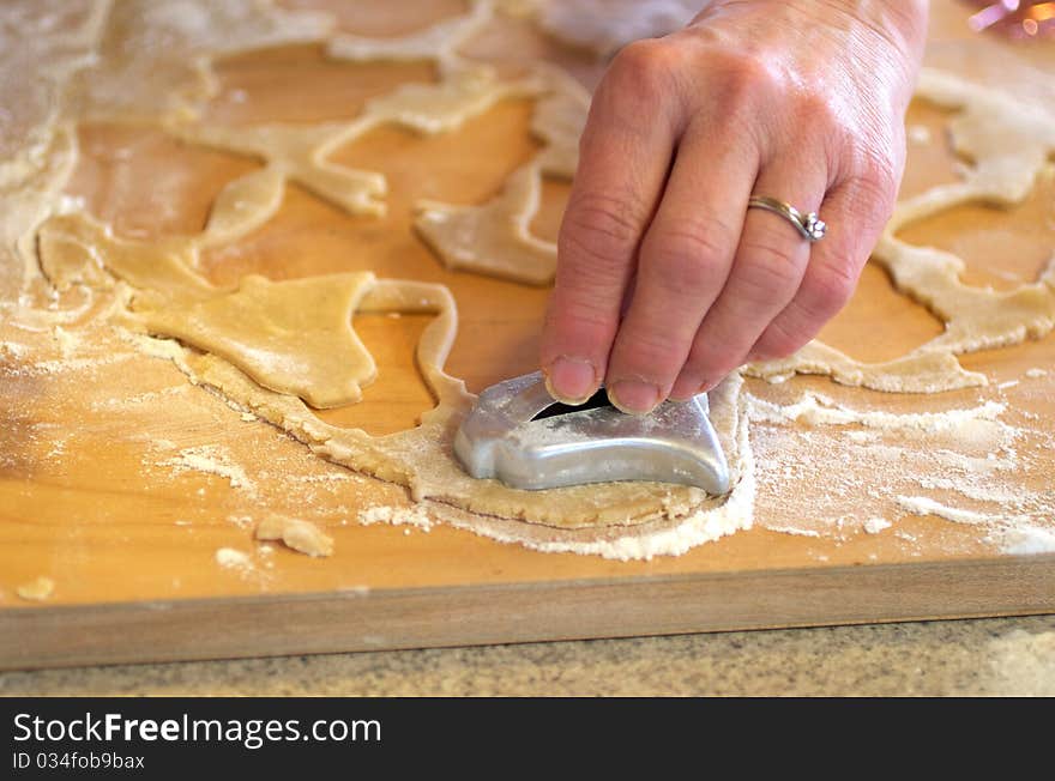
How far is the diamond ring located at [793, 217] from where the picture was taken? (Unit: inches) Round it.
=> 17 inches
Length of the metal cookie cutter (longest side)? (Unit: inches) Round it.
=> 3 inches
